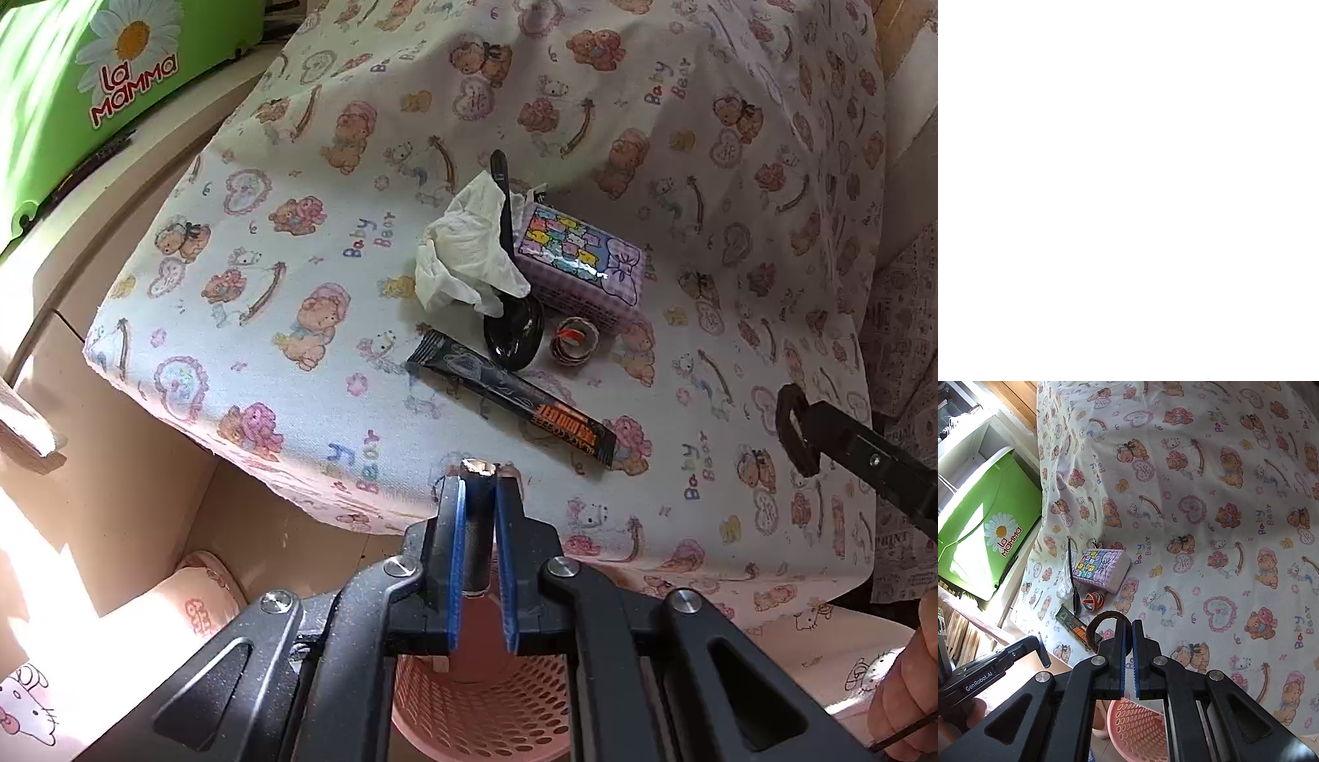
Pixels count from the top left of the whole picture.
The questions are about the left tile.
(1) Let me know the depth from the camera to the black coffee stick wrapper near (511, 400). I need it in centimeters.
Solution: 16.9 centimetres
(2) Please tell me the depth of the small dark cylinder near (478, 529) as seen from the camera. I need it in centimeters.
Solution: 11.8 centimetres
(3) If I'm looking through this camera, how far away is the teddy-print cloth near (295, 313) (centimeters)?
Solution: 17.8 centimetres
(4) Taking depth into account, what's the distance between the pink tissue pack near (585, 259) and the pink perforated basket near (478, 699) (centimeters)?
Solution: 52.6 centimetres
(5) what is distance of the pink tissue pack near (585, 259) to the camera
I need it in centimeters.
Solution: 19.0 centimetres
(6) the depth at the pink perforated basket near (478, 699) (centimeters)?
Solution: 40.4 centimetres
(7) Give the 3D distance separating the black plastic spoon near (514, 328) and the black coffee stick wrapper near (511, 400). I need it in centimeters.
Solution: 3.4 centimetres
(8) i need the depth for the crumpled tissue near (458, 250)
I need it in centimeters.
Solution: 18.4 centimetres
